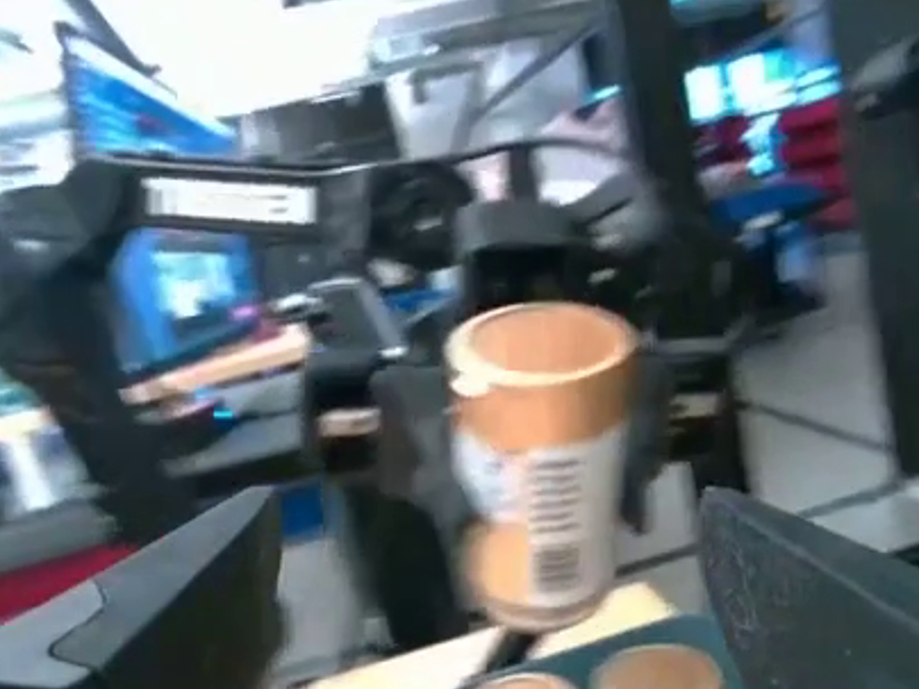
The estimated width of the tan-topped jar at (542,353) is 5.6 centimeters.
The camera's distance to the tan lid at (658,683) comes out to 36.9 centimeters.
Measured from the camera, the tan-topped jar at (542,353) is 24.9 centimeters away.
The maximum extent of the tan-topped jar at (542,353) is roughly 12.2 centimeters.
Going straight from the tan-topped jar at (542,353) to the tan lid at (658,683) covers 21.3 centimeters.
